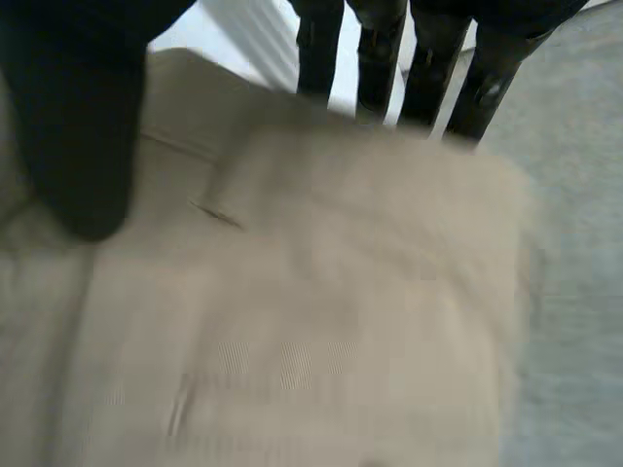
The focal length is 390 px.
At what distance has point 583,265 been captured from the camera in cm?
58.6

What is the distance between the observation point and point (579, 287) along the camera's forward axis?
0.58m

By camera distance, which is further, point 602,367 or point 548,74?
point 548,74

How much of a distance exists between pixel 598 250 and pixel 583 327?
0.12 m

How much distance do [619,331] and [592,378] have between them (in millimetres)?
78

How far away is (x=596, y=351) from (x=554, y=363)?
5.6 cm

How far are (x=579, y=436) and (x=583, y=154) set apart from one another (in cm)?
44.2

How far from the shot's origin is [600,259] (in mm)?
579

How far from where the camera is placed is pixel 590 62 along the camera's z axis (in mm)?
703

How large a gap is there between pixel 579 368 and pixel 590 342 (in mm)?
40

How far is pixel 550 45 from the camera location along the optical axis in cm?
75.7

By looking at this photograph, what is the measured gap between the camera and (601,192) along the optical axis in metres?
0.61

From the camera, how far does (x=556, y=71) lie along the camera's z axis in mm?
729

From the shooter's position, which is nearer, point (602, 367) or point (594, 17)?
point (602, 367)

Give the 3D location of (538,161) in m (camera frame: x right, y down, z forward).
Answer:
(0.412, -0.122, 0.679)

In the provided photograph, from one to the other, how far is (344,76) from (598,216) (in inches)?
18.16

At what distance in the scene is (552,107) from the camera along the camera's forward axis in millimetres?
706

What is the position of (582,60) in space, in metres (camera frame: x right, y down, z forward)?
(0.515, -0.318, 0.712)

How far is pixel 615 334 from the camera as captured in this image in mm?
536

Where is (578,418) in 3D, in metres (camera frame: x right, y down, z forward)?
(0.372, 0.259, 0.521)
